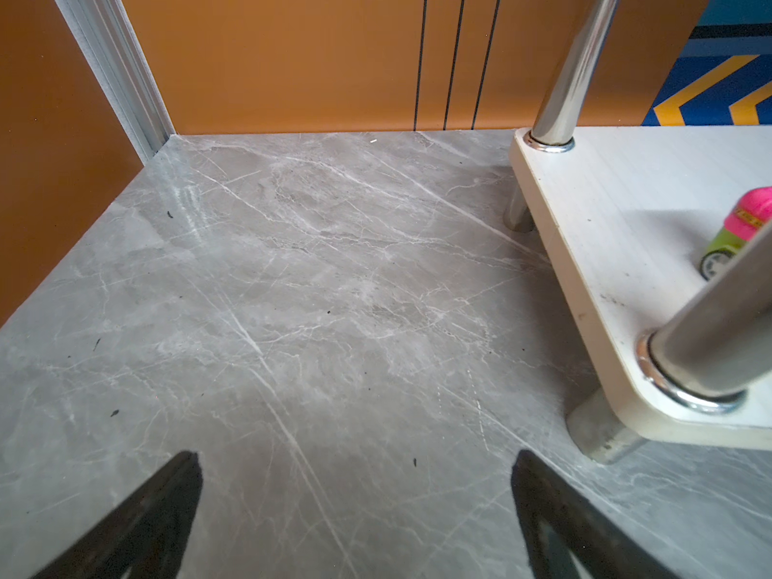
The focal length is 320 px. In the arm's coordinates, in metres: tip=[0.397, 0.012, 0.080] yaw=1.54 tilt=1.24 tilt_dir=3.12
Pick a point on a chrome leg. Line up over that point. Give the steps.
Chrome leg: at (600, 435)
Spot straight below the gripper: (362, 520)
Offset right in the picture ≈ 0.106 m
Offset up in the picture ≈ 0.024 m
Picture right, in the arm's axes = (cos(yaw), sin(yaw)) = (cos(1.54), sin(1.54)) = (0.031, 1.000)
Picture up, in the arm's axes = (-sin(yaw), cos(yaw)) = (-1.000, 0.031)
Move = offset right * picture right + offset up * picture up = 0.106 * (0.031, 1.000) + 0.024 * (-1.000, 0.031) = (-0.021, 0.107) m
New position = tip + move = (0.397, 0.012) + (-0.021, 0.107) = (0.376, 0.119) m
Distance to move = sqrt((-0.021)^2 + 0.107^2) = 0.109 m
Lined up before moving (within 0.02 m)? 0.109 >= 0.02, so no
